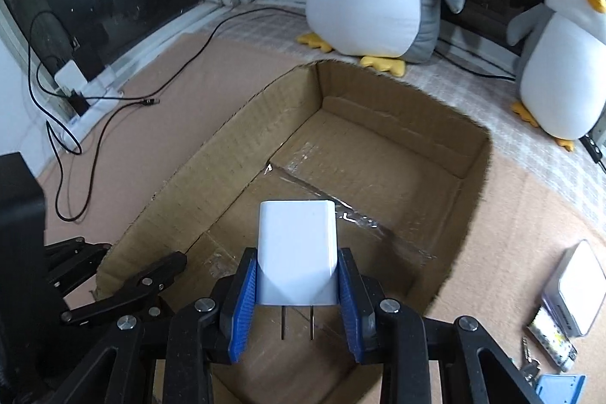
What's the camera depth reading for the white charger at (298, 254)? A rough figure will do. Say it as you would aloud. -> Eleven centimetres
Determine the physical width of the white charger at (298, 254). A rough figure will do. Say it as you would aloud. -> Three centimetres
